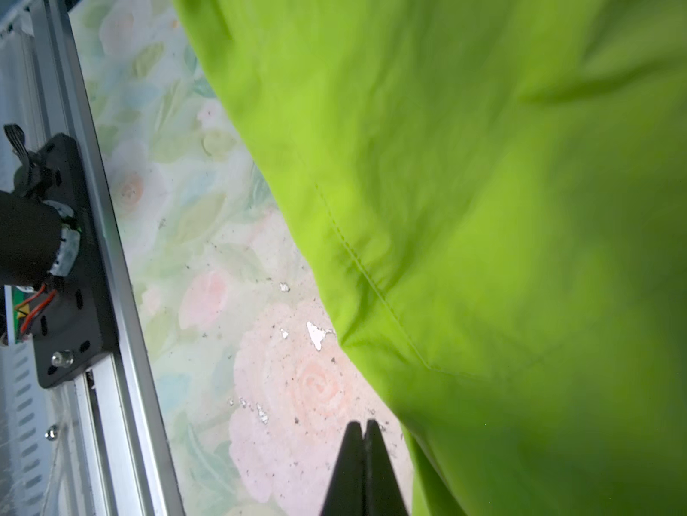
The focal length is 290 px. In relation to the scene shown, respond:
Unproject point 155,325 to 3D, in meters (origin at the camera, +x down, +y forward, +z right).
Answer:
(0.046, 0.214, -0.133)

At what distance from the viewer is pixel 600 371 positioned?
0.361 feet

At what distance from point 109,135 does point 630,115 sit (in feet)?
1.176

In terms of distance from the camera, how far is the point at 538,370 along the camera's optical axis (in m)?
0.117

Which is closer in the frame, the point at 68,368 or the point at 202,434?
the point at 202,434

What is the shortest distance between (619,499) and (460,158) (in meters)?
0.141

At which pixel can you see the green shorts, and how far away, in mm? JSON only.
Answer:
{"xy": [520, 224], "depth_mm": 109}

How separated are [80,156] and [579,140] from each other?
14.50 inches

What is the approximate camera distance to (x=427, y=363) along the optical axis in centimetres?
13.2

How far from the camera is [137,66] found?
0.273 m

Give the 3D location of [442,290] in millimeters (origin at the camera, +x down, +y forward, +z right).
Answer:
(13, 121, 43)

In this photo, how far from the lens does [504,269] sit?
0.113 m

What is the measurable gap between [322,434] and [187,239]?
15.6 centimetres

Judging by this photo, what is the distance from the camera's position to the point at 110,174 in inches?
10.23

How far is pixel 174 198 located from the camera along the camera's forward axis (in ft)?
0.753

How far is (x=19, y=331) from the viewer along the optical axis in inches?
9.29

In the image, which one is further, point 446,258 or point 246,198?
point 246,198
